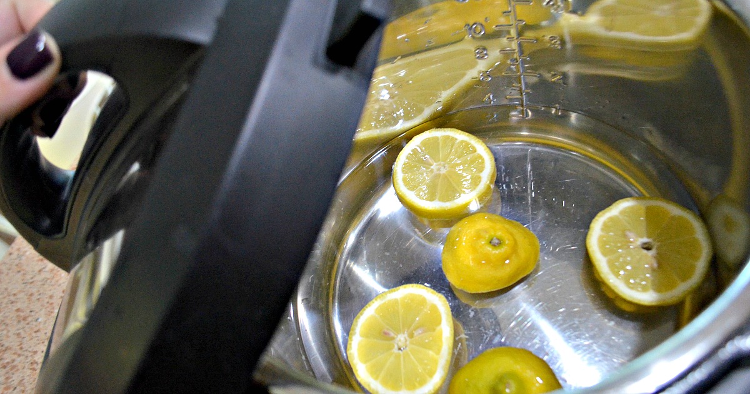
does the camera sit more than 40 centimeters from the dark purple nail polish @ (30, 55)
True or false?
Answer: false
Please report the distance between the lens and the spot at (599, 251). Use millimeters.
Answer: About 265 millimeters from the camera.
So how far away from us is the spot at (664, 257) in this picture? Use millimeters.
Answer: Approximately 257 millimeters.
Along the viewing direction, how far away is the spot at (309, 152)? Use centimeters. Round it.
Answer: Depth: 17 centimeters.
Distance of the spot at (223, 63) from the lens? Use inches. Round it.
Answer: Estimated at 7 inches.
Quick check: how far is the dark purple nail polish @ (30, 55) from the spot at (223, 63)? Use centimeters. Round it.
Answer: About 6 centimeters apart.
